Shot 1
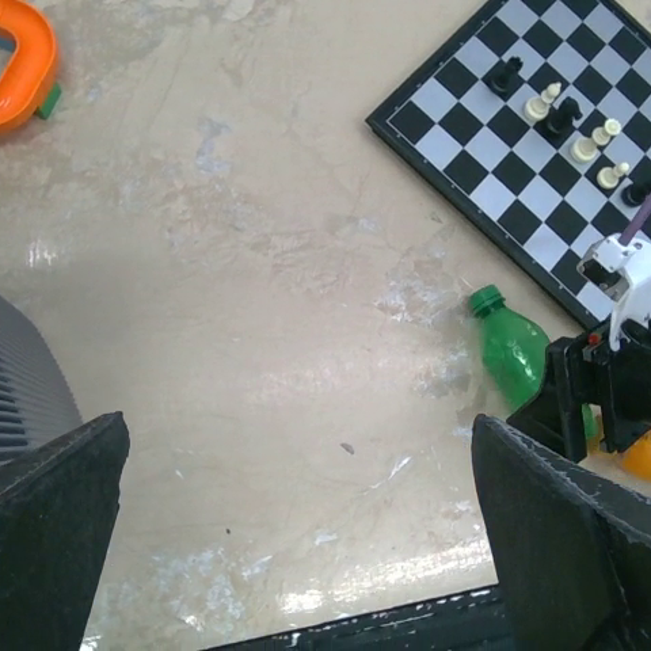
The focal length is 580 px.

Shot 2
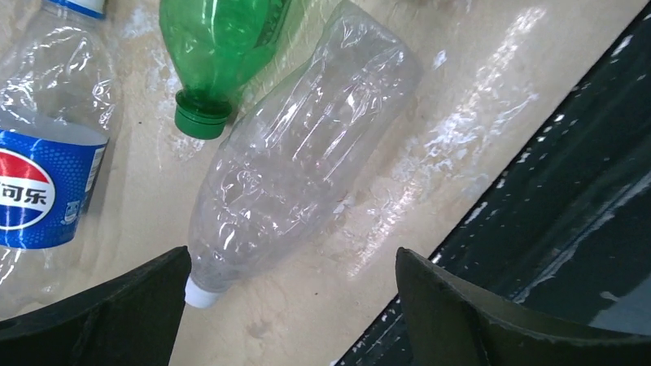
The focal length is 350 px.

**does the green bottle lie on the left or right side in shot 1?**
Right

